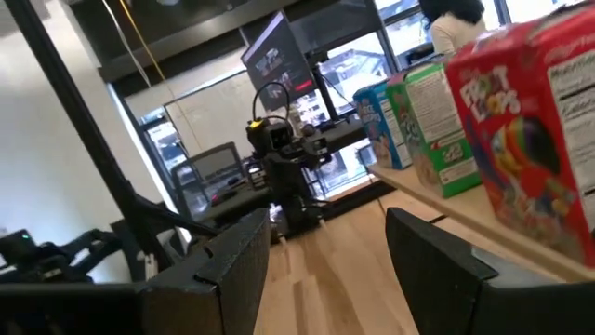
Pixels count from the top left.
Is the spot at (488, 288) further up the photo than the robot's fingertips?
No

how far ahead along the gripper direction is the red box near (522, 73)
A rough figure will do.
2 inches

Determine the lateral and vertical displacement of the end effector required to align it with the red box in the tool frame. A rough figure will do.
Right by 4 inches / up by 2 inches

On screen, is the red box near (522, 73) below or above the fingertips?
Above

